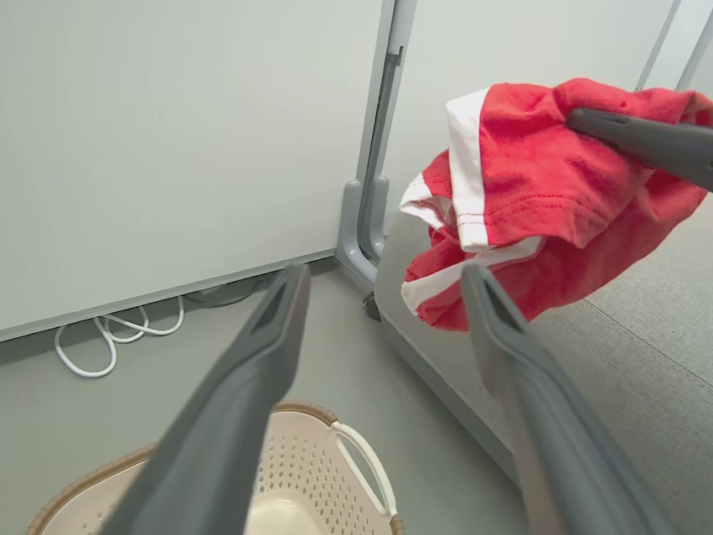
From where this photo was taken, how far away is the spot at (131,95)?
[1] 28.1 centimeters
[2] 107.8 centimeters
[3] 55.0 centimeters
[3]
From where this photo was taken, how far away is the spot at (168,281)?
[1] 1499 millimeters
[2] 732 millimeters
[2]
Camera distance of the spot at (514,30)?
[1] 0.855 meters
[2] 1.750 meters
[1]
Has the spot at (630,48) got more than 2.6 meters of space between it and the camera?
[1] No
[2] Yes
[1]
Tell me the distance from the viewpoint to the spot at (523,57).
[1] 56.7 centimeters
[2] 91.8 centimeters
[2]
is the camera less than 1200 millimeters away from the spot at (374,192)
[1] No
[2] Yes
[2]
